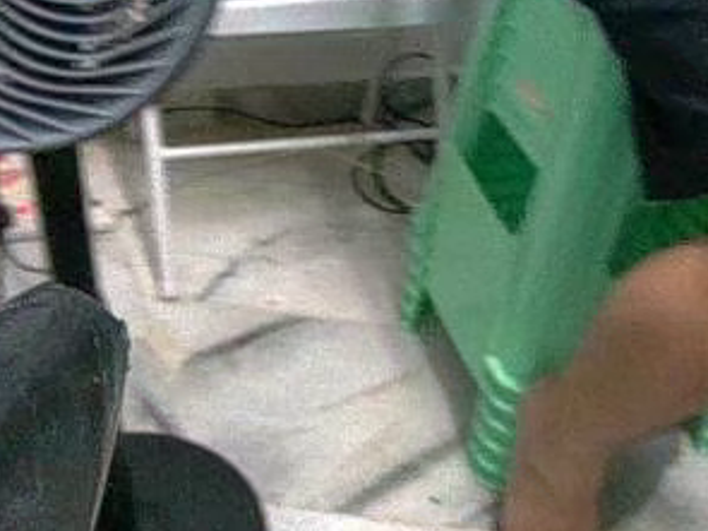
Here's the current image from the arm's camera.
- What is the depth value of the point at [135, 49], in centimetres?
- 52.1 centimetres
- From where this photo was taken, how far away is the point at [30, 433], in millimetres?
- 74 millimetres
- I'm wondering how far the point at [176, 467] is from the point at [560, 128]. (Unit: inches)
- 20.8 inches
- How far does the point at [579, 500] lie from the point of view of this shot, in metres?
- 0.927 metres
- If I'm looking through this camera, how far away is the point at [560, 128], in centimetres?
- 89.5 centimetres
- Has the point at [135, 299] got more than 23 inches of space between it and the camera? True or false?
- true
